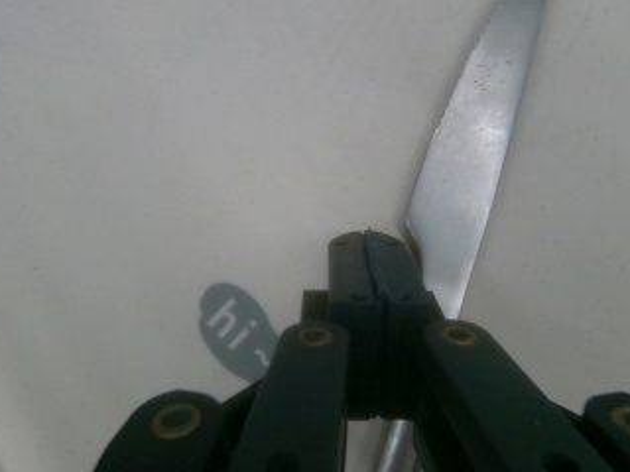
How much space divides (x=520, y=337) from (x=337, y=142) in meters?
0.073

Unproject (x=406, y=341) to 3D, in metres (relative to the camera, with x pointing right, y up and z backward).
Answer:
(0.016, -0.019, -0.075)

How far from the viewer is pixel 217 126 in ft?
0.429

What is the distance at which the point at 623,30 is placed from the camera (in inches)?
4.75

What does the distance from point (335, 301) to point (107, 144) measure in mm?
98

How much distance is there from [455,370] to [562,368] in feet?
0.218

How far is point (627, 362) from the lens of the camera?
10.7 centimetres

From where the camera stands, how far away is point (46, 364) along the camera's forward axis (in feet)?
0.414

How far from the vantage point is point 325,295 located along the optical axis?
0.282 feet

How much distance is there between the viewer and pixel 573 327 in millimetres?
110

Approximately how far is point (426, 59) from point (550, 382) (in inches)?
3.78

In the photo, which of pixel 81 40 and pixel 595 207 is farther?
pixel 81 40

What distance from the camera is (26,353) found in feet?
0.418

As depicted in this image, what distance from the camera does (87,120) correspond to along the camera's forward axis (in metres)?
0.136

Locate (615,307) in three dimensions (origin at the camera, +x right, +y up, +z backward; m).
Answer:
(0.078, -0.019, -0.109)

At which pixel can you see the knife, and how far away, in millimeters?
[473,160], 120 millimeters
